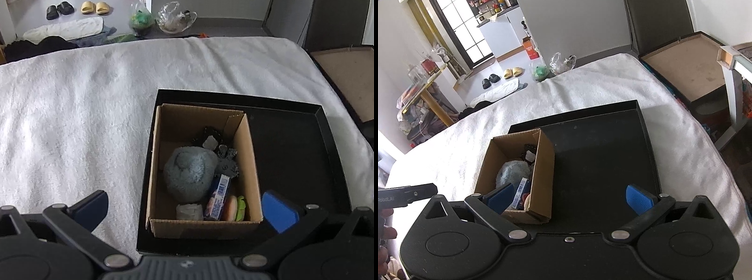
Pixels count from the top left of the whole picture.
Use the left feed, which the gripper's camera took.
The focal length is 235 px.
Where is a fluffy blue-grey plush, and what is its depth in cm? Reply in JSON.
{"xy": [188, 173], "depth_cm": 34.4}
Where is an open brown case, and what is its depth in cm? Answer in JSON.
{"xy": [359, 80], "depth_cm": 66.1}
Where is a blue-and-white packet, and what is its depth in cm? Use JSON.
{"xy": [218, 196], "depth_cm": 33.4}
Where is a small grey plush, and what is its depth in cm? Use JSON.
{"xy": [227, 167], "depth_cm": 40.0}
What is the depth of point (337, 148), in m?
0.48
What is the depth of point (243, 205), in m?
0.33
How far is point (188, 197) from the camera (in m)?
0.34
